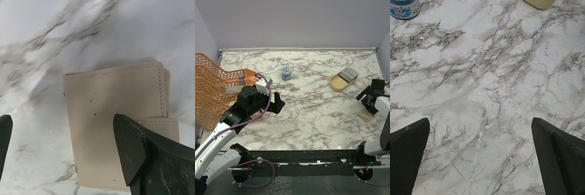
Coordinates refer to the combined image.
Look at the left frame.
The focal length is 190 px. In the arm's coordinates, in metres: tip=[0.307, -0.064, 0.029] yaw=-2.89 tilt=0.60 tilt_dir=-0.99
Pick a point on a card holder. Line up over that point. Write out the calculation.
Card holder: at (104, 120)
Where the gripper would land: (66, 112)
Offset right in the image ≈ 0.031 m
Offset up in the image ≈ -0.003 m
Image right, in the arm's axes = (cos(yaw), sin(yaw)) = (cos(-2.89), sin(-2.89)) = (-0.969, -0.249)
Image up, in the arm's axes = (-sin(yaw), cos(yaw)) = (0.249, -0.969)
Move = offset right * image right + offset up * image up = 0.031 * (-0.969, -0.249) + (-0.003) * (0.249, -0.969) = (-0.031, -0.005) m
Goal = tip + move = (0.307, -0.064) + (-0.031, -0.005) = (0.276, -0.069) m
Distance to move = sqrt((-0.031)^2 + (-0.005)^2) = 0.031 m
Lined up to begin with (within 0.02 m)? 0.031 >= 0.02, so no
